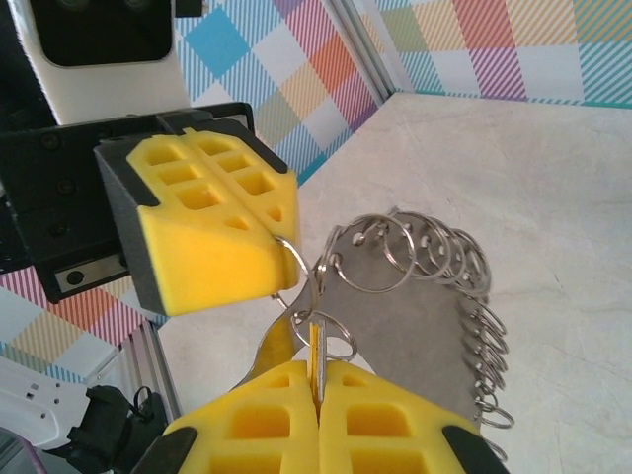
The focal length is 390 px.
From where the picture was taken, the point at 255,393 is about 3.0 inches away.
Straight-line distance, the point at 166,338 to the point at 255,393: 28.3 inches.
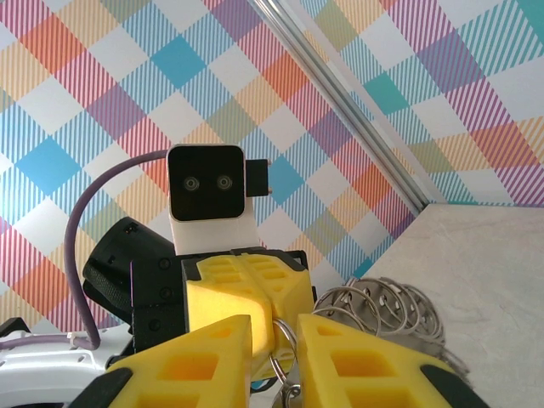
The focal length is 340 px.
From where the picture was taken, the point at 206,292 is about 4.7 inches away.
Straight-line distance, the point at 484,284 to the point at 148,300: 21.8 inches.
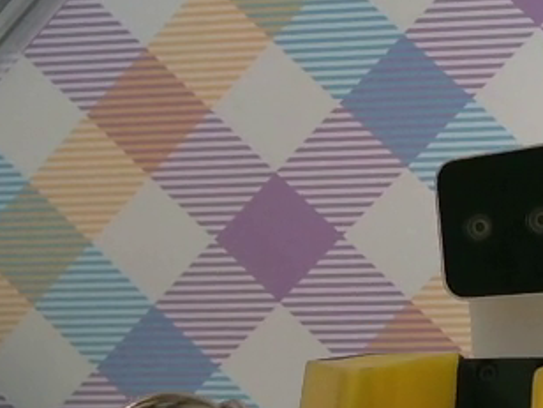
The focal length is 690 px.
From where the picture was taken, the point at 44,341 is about 27.9 inches away.
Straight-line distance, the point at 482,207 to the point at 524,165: 0.7 inches.
